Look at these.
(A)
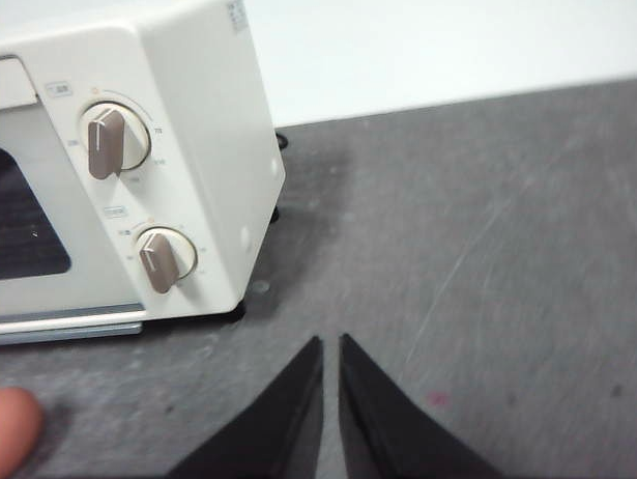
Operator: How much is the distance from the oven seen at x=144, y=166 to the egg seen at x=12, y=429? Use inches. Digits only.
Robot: 6.3
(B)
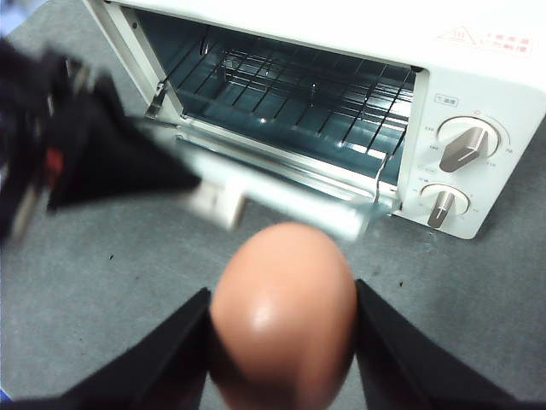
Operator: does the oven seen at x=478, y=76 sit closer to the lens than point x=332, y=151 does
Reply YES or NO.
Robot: YES
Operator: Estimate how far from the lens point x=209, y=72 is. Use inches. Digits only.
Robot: 18.6
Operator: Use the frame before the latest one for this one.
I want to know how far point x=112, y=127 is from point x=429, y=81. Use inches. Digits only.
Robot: 22.0
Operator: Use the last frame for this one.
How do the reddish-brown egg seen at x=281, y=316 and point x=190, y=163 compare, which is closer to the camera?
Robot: reddish-brown egg seen at x=281, y=316
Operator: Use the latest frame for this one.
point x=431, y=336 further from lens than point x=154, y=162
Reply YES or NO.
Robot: YES
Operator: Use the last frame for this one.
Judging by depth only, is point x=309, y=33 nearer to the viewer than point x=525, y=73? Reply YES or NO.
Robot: NO
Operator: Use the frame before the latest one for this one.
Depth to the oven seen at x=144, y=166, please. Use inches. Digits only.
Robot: 10.0
